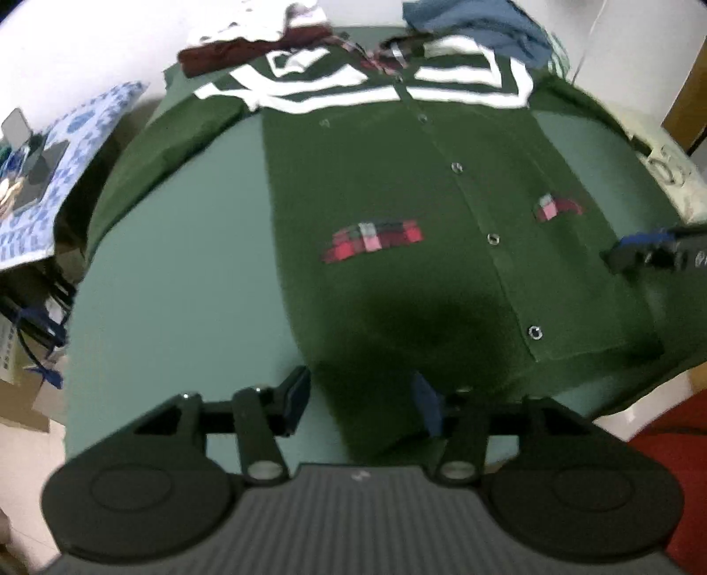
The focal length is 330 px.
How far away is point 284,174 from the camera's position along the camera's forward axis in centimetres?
27.2

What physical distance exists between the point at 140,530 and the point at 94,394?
0.198m

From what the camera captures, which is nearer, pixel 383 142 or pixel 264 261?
pixel 264 261

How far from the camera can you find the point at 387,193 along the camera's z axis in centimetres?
26.4

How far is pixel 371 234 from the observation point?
24.0 cm

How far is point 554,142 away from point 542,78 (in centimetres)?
24.0

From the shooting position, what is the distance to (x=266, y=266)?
0.225 metres

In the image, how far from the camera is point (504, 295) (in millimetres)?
218

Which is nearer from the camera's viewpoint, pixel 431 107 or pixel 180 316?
pixel 180 316

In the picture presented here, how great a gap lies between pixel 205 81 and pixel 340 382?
491 millimetres

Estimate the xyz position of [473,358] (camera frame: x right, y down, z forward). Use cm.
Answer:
(6.8, 3.7, 19.5)

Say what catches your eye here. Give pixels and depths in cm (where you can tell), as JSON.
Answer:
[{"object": "dark green cardigan", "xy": [397, 185], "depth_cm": 27.0}, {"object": "green table", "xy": [176, 274], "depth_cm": 21.8}, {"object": "blue garment", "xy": [477, 22]}, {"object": "blue patterned cloth", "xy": [57, 176]}]

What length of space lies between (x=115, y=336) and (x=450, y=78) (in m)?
0.494

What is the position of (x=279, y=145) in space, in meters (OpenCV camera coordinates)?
(-0.081, -0.149, 0.293)

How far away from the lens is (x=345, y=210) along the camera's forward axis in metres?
0.252

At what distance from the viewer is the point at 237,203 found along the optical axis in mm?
253

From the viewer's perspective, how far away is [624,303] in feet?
0.719

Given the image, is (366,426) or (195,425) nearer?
(195,425)
